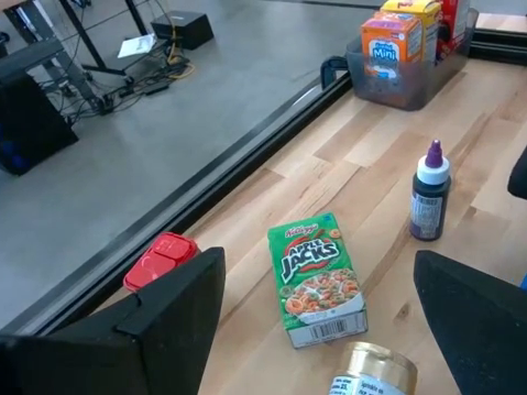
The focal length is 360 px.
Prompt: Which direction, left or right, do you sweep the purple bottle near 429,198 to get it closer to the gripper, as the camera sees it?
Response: Left.

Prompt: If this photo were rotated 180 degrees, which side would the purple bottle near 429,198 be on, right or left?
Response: Left.

